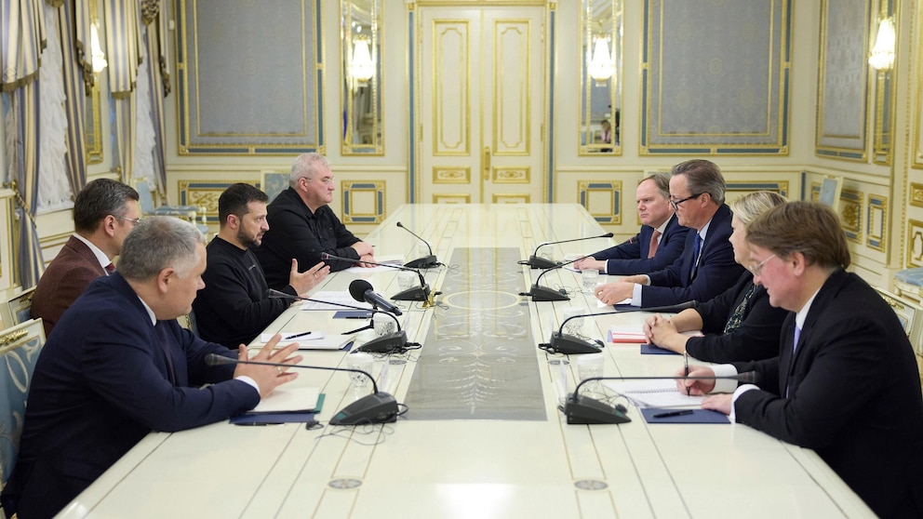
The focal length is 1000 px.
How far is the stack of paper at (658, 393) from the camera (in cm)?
251.2
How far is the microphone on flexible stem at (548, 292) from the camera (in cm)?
386.7
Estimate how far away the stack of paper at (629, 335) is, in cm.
315.4
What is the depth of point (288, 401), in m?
2.457
